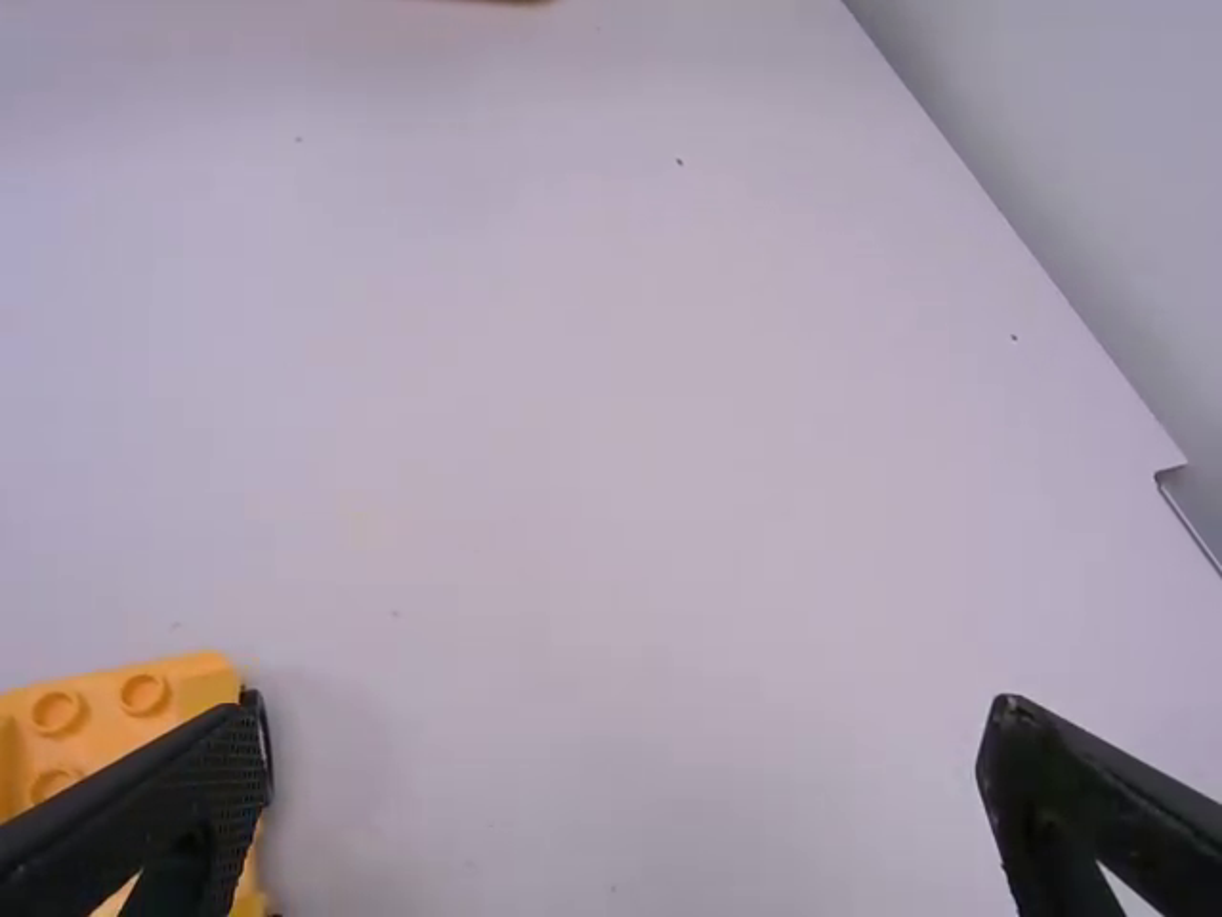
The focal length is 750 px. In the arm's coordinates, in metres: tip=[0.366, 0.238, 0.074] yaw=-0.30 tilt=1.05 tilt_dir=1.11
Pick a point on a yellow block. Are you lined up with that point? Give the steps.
Yellow block: at (65, 726)
Where the gripper would land, going straight down: (502, 845)
Error right in the image ≈ -0.095 m
Error up in the image ≈ 0.016 m
Image right, in the arm's axes = (cos(yaw), sin(yaw)) = (cos(-0.30), sin(-0.30)) = (0.955, -0.296)
Image up, in the arm's axes = (-sin(yaw), cos(yaw)) = (0.296, 0.955)
Move = error right × image right + error up × image up = -0.095 × (0.955, -0.296) + 0.016 × (0.296, 0.955) = (-0.086, 0.043) m
New position = tip + move = (0.366, 0.238) + (-0.086, 0.043) = (0.280, 0.281) m
Distance to move = √((-0.086)² + 0.043²) = 0.096 m
Lined up (within 0.02 m)? 0.096 ≥ 0.02, so no
